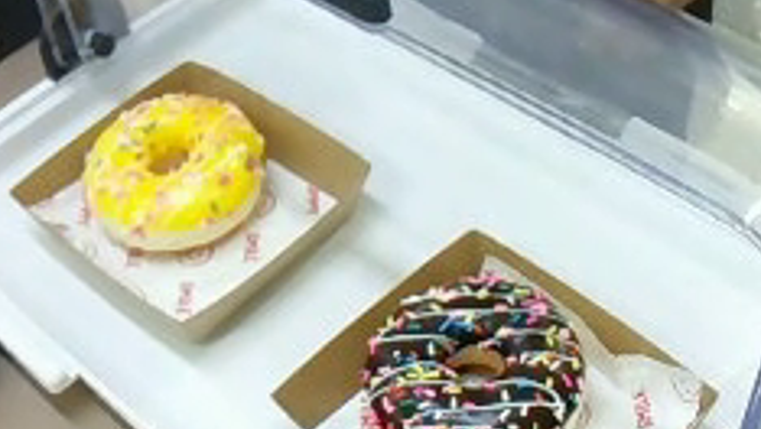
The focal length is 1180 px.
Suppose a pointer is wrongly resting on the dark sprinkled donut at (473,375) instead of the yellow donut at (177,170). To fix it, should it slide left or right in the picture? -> left
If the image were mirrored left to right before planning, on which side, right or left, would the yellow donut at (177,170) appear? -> right
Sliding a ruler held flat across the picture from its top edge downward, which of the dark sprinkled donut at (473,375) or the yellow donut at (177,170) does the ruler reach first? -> the yellow donut
